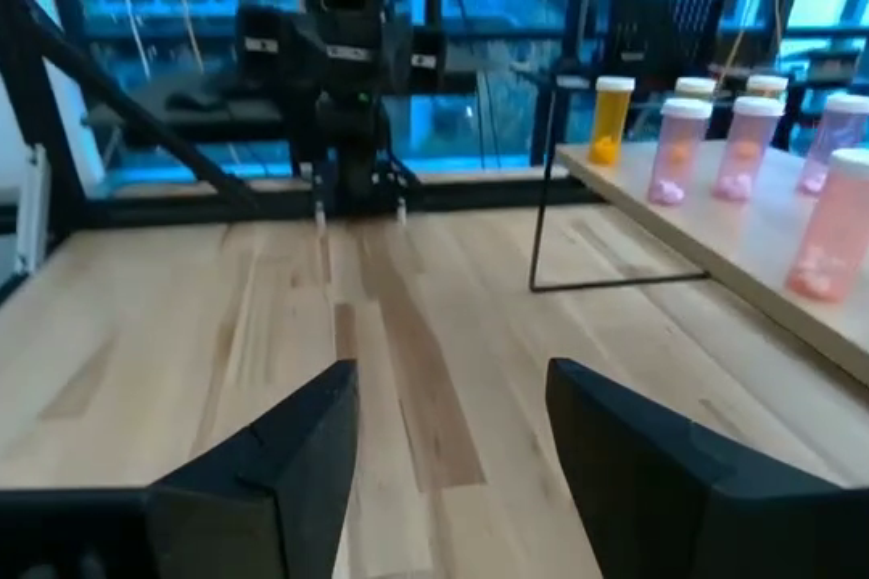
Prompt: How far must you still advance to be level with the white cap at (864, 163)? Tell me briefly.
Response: Looks like 11.9 cm.

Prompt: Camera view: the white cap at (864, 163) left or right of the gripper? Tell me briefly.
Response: Pretty sure it's right.

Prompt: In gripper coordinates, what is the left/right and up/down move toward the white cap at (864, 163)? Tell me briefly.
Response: Go 17.3 cm to the right and 3.0 cm up.

